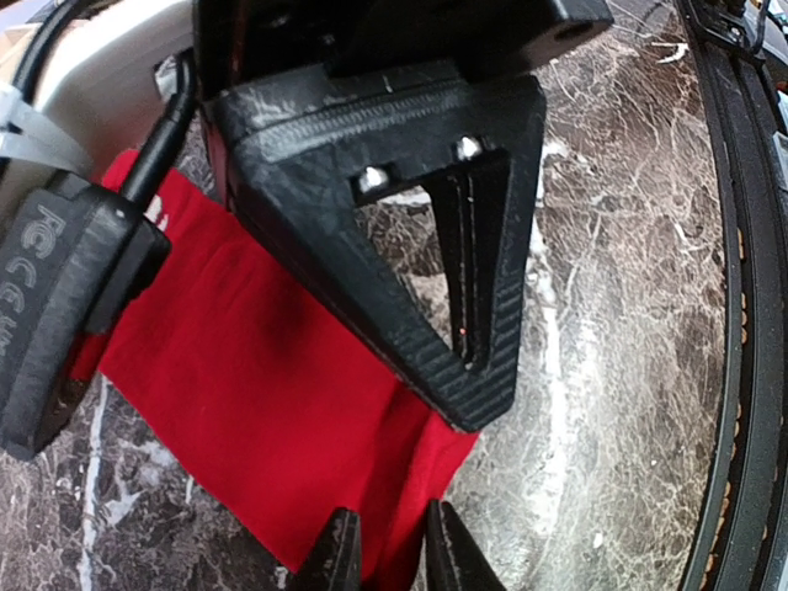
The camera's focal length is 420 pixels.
does the tool need to go right to center on the bright red fabric sock
=> no
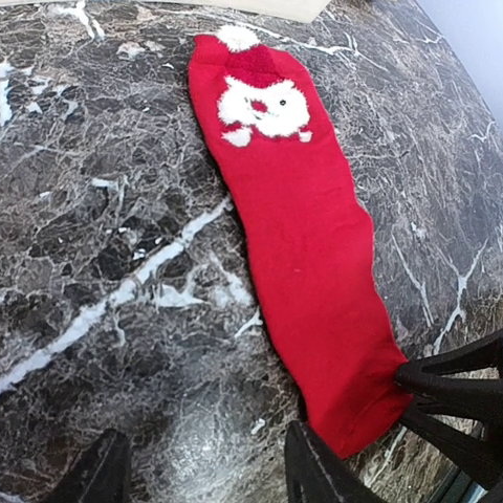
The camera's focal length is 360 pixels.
does the tool need to go right to center on the red Santa-face sock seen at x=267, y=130
=> yes
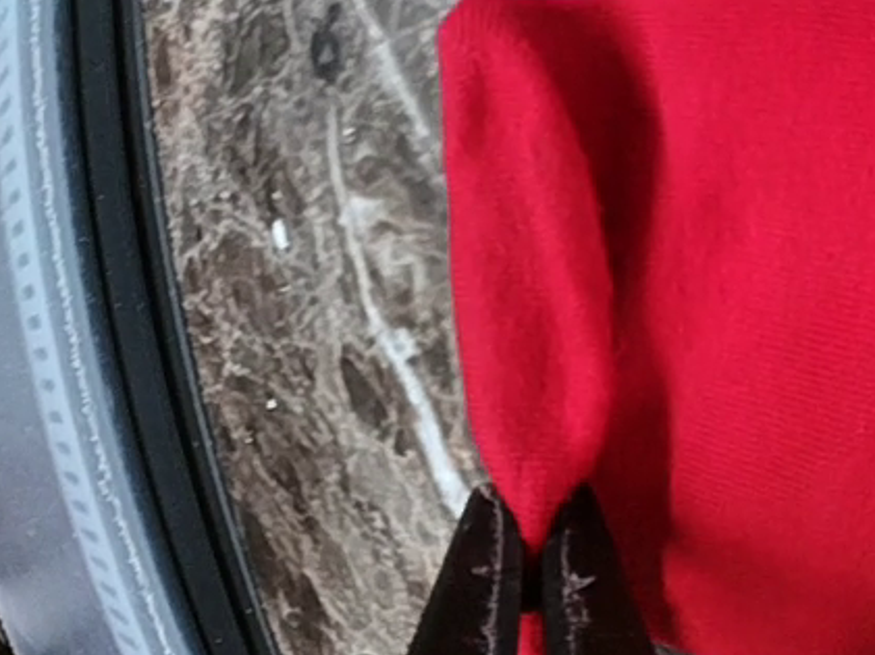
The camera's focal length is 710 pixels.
does the tool need to go right to center on the bright red fabric sock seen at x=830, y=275
=> yes
